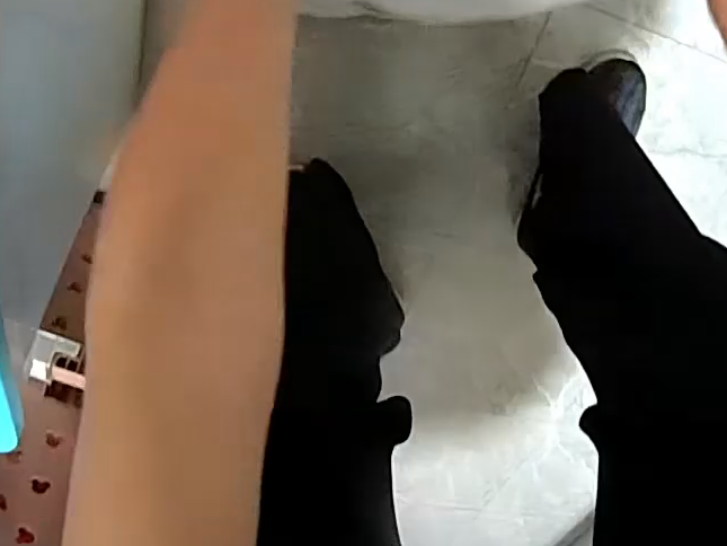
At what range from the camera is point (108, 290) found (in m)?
0.255

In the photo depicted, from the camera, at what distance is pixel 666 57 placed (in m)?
0.622

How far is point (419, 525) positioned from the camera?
1.255m

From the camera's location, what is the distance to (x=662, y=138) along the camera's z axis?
688 millimetres

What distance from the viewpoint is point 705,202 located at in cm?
74.3

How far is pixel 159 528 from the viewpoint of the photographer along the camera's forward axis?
0.206 m

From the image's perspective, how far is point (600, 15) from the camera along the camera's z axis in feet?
1.963

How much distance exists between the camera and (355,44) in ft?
2.096
